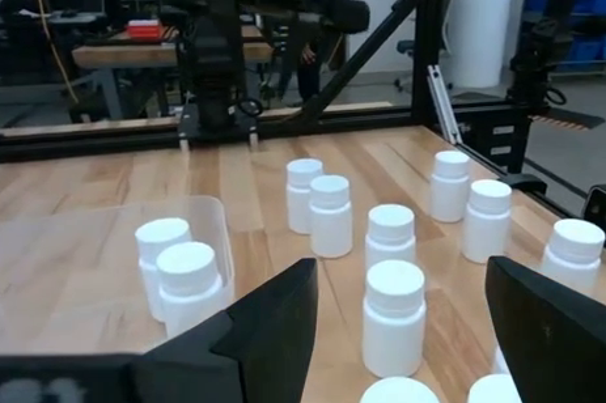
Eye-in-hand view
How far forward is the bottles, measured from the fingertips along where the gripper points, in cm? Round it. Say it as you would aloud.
Twelve centimetres.
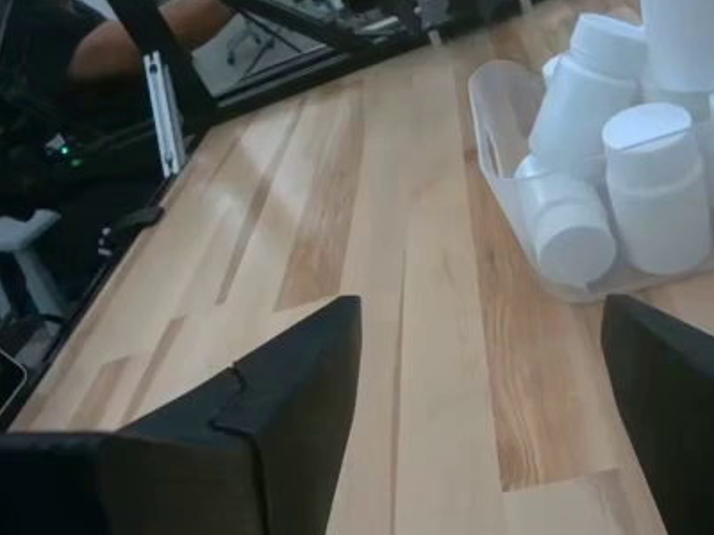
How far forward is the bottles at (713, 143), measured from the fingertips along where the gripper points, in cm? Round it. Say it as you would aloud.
Thirteen centimetres.
